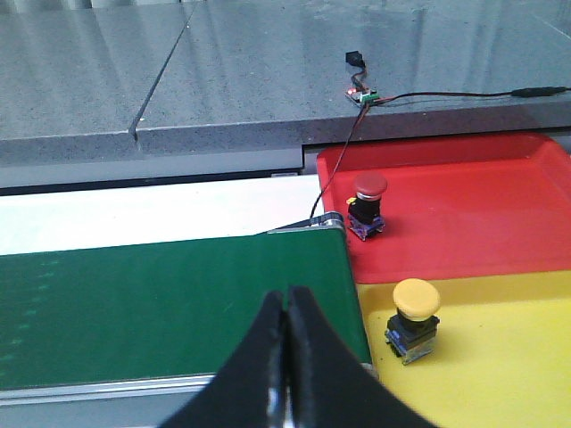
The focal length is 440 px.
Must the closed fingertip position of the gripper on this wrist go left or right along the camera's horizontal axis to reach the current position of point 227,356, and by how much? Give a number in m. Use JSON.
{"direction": "left", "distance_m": 0.048}

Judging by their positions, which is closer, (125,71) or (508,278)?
(508,278)

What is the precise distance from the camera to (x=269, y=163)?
0.63 meters

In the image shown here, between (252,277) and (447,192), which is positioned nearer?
(252,277)

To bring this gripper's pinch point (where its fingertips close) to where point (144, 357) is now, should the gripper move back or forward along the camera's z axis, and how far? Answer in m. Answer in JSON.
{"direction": "forward", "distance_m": 0.227}

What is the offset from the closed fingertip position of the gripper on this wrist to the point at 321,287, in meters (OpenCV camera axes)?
(0.028, 0.041, 0.265)

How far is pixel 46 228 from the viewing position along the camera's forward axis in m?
0.57

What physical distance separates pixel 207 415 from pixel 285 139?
0.53 meters

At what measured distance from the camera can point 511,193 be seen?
1.848 feet

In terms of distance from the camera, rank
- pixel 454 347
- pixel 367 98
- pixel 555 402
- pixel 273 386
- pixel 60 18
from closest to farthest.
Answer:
pixel 273 386
pixel 555 402
pixel 454 347
pixel 367 98
pixel 60 18

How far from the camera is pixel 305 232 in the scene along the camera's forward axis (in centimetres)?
43.6

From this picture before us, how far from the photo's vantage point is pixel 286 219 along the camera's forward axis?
0.56 m

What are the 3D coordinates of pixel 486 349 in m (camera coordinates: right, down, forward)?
(0.179, 0.132, 0.398)

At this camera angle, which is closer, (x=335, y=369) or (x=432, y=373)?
(x=335, y=369)

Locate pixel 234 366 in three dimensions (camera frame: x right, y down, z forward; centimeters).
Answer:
(-1.0, 2.9, 7.9)

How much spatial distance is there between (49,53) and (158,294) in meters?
0.66

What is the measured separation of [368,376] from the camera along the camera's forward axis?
7.5 cm

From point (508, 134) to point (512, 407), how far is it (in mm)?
371

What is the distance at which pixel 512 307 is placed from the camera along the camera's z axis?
42.9cm

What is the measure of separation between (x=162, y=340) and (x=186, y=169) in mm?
323

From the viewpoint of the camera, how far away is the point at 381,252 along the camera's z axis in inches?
19.65

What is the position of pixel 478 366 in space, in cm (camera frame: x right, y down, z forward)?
(16.7, 14.2, 38.8)

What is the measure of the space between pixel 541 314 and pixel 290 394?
40.5 centimetres

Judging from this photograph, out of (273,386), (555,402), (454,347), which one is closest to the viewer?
(273,386)

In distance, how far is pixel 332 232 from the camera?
0.43m

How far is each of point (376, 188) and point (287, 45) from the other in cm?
42.0

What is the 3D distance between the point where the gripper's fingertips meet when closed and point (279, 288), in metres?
0.27
